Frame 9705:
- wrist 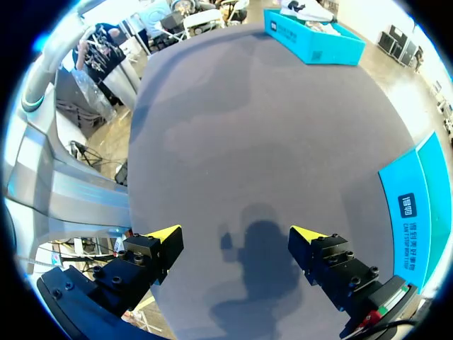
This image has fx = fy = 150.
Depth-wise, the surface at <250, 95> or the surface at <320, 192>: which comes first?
the surface at <320, 192>
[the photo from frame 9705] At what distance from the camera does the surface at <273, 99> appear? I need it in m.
about 0.341m
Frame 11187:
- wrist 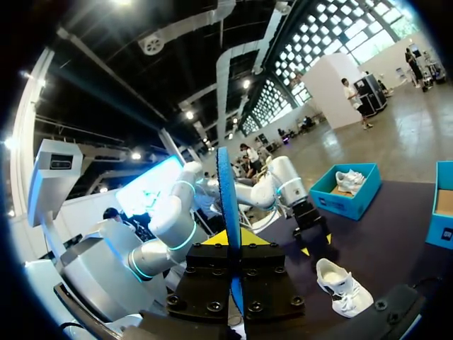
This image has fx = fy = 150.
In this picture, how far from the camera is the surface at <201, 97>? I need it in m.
about 6.027m
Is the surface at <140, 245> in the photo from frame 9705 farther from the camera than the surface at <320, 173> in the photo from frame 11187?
no
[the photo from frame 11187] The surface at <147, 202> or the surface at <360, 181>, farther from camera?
the surface at <147, 202>
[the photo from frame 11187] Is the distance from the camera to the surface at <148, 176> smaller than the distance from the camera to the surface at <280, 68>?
yes
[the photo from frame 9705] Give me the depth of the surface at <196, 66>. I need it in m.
about 0.439m
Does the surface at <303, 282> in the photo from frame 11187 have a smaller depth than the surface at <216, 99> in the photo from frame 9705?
no
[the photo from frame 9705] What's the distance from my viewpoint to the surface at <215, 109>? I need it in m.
about 0.357m
